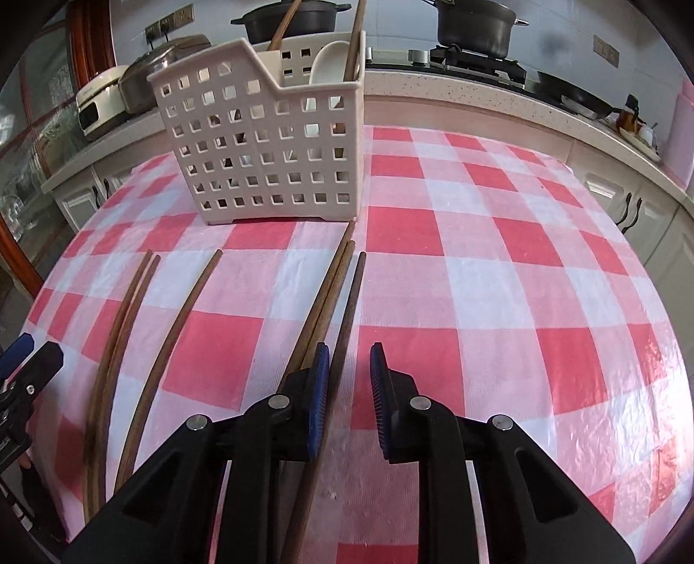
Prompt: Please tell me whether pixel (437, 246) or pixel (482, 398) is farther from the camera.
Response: pixel (437, 246)

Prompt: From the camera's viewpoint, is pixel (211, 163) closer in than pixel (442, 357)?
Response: No

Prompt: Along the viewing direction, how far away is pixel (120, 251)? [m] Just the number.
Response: 0.21

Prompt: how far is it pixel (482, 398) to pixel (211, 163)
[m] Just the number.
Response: 0.23

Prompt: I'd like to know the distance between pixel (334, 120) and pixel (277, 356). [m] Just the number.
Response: 0.14

